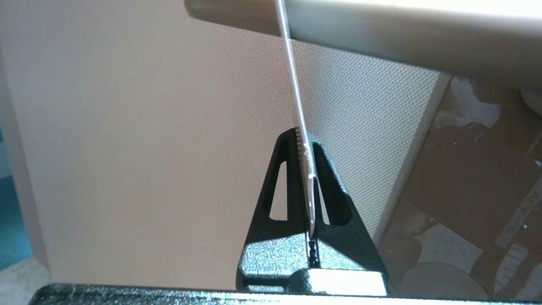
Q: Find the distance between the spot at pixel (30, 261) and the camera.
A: 105 cm
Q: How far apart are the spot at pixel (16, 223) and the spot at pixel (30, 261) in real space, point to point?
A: 27 cm
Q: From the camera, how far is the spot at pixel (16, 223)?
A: 121 cm
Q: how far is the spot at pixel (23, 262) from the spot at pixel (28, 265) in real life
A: 3 cm
